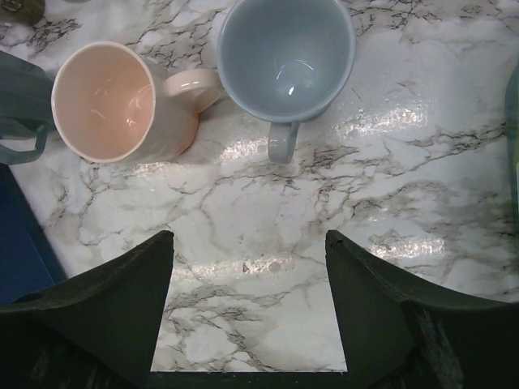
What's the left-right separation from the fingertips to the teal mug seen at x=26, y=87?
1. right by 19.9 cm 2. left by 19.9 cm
2. left by 19.9 cm
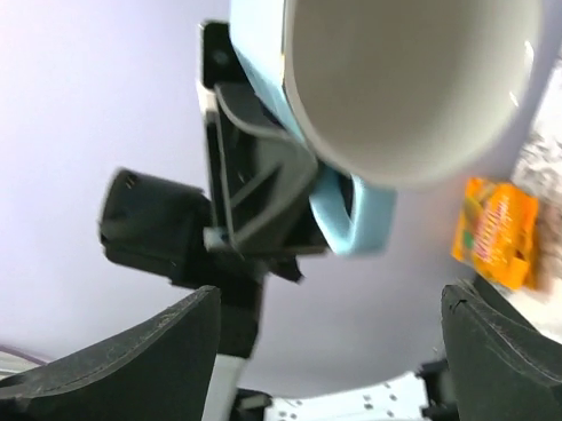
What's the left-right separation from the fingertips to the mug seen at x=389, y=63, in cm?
right by 1.9 cm
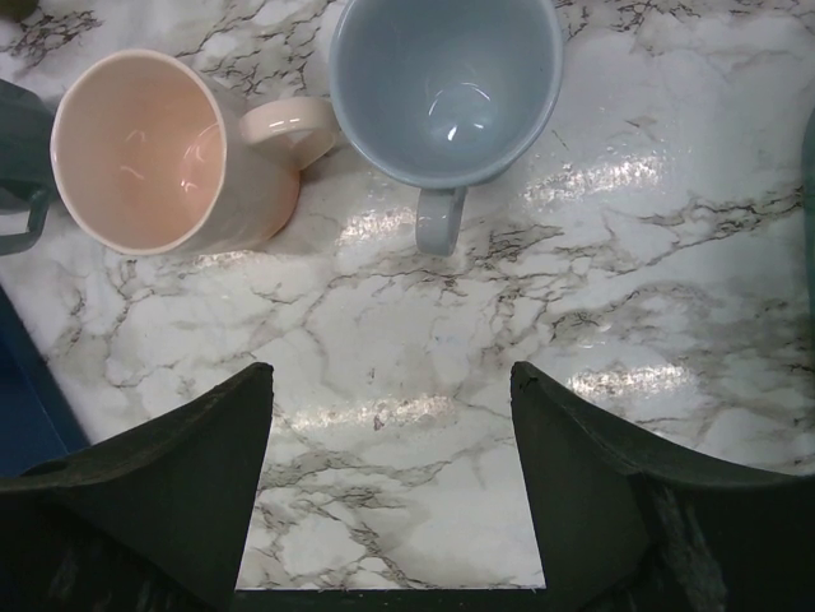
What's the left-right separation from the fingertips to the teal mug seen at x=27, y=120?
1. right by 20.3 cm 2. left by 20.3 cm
2. left by 20.3 cm
